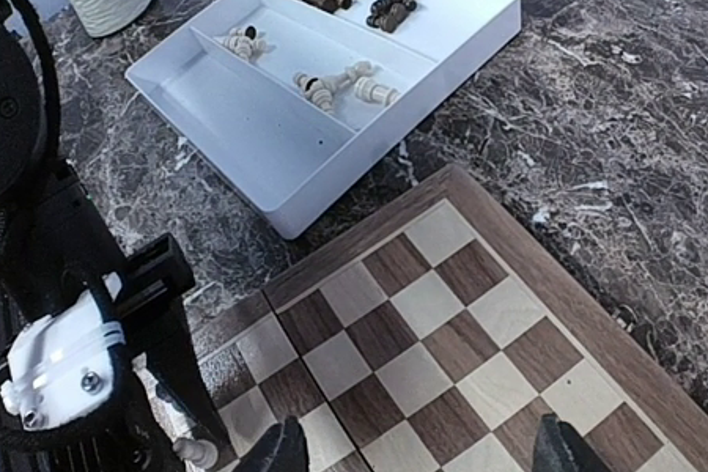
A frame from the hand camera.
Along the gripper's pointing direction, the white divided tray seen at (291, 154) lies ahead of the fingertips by 30.2 cm.
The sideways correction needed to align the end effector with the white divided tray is 9.6 cm left.
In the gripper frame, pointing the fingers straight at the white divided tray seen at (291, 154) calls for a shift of 9.6 cm left and 7.0 cm down.
